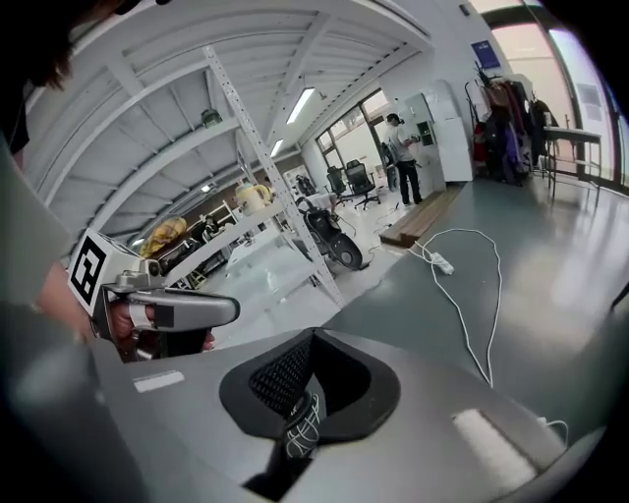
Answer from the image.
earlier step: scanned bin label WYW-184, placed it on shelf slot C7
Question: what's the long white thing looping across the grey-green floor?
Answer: a white power cable

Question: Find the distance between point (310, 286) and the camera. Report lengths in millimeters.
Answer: 1462

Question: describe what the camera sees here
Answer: A tilted wide-angle view of a workshop with a white metal rack, office chairs, a standing person, clothes on a rack and a white cable on the floor, with a gripper in the foreground.

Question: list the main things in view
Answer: metal rack, office chairs, person, hanging clothes, table, white cable, ceiling lights, gripper

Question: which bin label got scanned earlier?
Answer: The scanned bin label was WYW-184.

